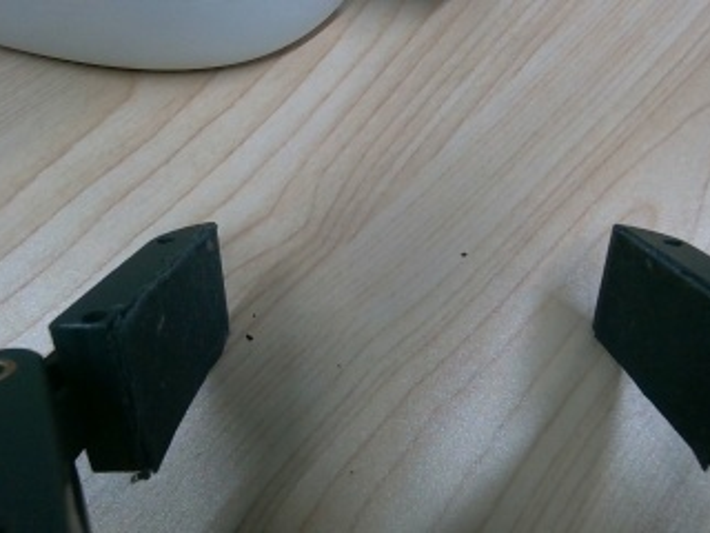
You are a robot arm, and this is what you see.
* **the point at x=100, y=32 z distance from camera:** 12.5 centimeters
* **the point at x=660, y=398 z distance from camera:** 7.3 centimeters
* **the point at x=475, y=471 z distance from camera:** 8.8 centimeters
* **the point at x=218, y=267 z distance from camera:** 9.1 centimeters
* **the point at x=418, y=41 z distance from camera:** 13.4 centimeters
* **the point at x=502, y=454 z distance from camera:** 8.9 centimeters
